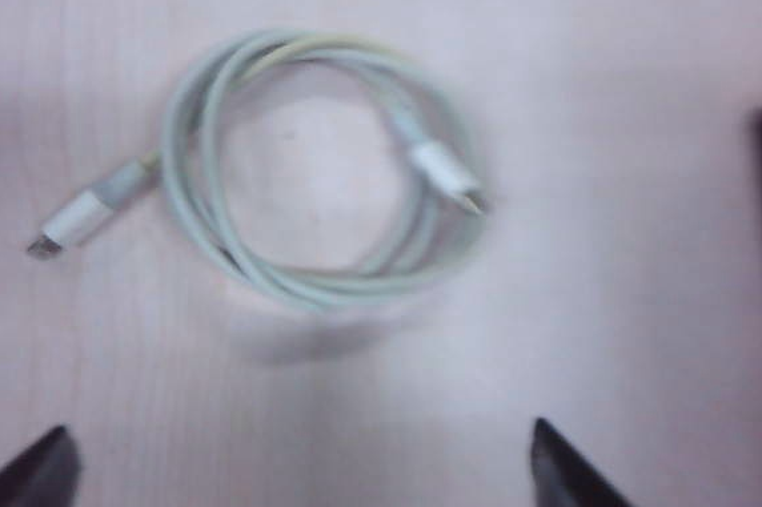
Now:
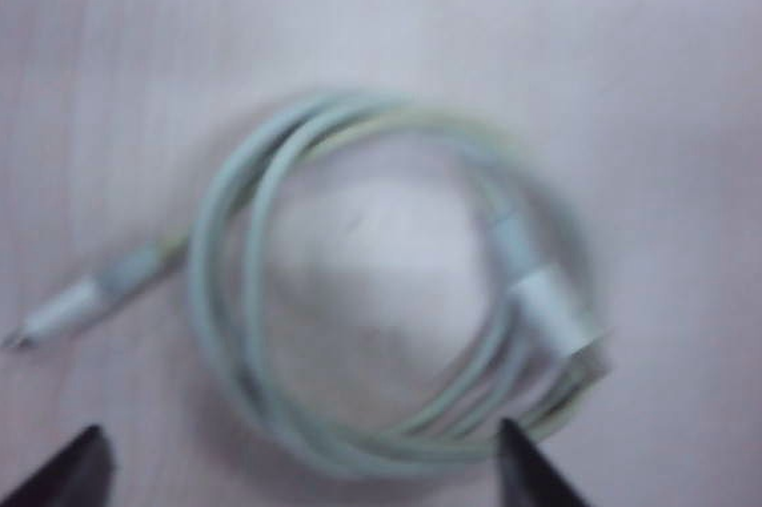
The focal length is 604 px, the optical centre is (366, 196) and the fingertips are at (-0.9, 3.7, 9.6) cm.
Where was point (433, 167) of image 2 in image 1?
[341, 88]
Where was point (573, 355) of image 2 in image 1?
[463, 197]
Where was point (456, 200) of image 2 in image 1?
[364, 111]
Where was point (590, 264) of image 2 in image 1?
[465, 133]
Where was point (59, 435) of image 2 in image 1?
[78, 329]
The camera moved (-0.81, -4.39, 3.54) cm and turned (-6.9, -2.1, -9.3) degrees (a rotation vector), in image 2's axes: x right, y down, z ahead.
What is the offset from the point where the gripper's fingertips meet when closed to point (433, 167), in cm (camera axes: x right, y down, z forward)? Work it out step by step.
Match in image 1: (341, 88)
Lens distortion: small
Without the rotation = (341, 88) rotated by (6.9, 2.1, 9.3) degrees = (387, 10)
Shift in y = 10 - 167 = -157 px
Pixels from centre = 10 - 196 = -186 px
Depth = (focal length × move down - pixels from centre × move ahead) / shift = (604 × (-4.39) - (-186) × 3.54) / (-157) = (-2651.56 - (-658.44)) / (-157) = -1993.12 / (-157) = 12.7 cm
Right of the camera = (x - centre x) × depth / focal length = (433 - 366) × 12.7 / 604 = 1.4 cm
Down from the camera = (y - centre y) × depth / focal length = (167 - 196) × 12.7 / 604 = -0.6 cm
Offset = (right, down, depth) - fingertips = (1.4, -0.6, 12.7) - (-0.9, 3.7, 9.6) = (2.3, -4.3, 3.1) cm
If I closed now, would that point be between the fingertips? no
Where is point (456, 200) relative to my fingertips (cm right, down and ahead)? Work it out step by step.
Match in image 1: (364, 111)
Lens distortion: small
Without the rotation = (364, 111) rotated by (6.9, 2.1, 9.3) degrees = (406, 38)
Shift in y = 38 - 200 = -162 px
Pixels from centre = 38 - 196 = -158 px
Depth = (focal length × move down - pixels from centre × move ahead) / shift = (604 × (-4.39) - (-158) × 3.54) / (-162) = (-2651.56 - (-559.32)) / (-162) = -2092.24 / (-162) = 12.9 cm
Right of the camera = (x - centre x) × depth / focal length = (456 - 366) × 12.9 / 604 = 1.9 cm
Down from the camera = (y - centre y) × depth / focal length = (200 - 196) × 12.9 / 604 = 0.1 cm
Offset = (right, down, depth) - fingertips = (1.9, 0.1, 12.9) - (-0.9, 3.7, 9.6) = (2.8, -3.6, 3.3) cm
If I closed now, would that point be between the fingertips? no
